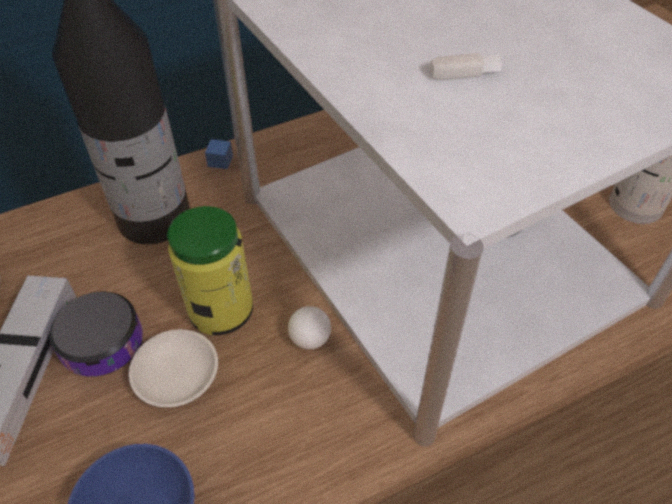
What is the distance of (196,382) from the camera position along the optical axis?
2.115ft

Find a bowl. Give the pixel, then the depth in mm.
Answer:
[173,368], 655 mm

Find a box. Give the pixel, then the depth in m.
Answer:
[9,375], 0.617 m

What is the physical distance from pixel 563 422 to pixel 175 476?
105.7 cm

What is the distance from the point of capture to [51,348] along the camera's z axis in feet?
2.191

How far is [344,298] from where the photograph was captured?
0.698 metres

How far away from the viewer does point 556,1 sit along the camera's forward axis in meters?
0.586

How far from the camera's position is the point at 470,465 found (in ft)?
4.428

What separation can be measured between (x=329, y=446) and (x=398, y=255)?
0.230 meters

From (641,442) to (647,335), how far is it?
32.52 inches

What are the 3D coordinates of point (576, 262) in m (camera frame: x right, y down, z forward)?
(0.263, 0.011, 0.728)

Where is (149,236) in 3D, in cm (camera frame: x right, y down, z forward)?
(-21.3, -1.8, 75.4)

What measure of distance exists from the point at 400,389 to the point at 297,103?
31.51 inches

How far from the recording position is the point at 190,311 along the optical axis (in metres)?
0.661

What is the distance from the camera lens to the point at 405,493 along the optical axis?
4.309ft

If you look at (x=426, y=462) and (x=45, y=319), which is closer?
(x=426, y=462)

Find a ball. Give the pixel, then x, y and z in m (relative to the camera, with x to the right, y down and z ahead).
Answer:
(309, 327), at (-0.026, 0.073, 0.643)

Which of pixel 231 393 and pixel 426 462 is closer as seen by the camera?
pixel 426 462

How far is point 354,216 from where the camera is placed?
30.47 inches
